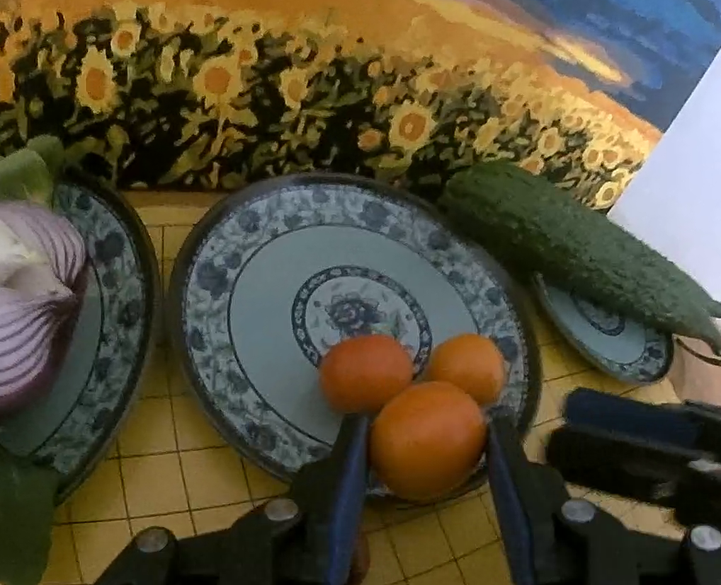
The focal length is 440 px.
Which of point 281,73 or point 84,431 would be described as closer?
point 84,431

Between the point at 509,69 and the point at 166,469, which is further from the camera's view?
the point at 509,69

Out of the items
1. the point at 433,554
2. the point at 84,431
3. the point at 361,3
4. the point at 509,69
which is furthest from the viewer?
the point at 509,69

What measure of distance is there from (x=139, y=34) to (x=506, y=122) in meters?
0.21

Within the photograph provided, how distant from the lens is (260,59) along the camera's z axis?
0.18 m

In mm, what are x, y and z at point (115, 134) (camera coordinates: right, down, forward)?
(-128, -81, 187)

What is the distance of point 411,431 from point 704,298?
0.32 m

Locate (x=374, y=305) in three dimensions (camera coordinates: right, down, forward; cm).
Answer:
(0.7, 0.6, 21.0)

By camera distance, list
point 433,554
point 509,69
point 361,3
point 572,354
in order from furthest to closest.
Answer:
point 572,354
point 509,69
point 361,3
point 433,554

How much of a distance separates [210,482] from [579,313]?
0.24 m

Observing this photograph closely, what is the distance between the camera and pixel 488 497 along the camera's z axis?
0.557 feet

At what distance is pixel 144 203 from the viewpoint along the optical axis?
0.21 meters

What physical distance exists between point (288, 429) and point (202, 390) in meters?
0.04

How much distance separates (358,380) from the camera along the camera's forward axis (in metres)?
0.15

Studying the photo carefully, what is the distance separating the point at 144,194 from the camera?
21.5 centimetres

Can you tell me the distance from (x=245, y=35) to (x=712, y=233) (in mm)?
427

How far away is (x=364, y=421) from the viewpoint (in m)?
0.11

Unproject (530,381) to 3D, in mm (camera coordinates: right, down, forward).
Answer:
(82, 43, 196)

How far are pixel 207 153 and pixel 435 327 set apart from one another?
15.1 cm

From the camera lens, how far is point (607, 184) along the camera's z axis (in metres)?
0.31

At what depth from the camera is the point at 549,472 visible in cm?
8.6

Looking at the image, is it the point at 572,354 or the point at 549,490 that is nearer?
the point at 549,490

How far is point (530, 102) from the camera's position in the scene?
23.9cm
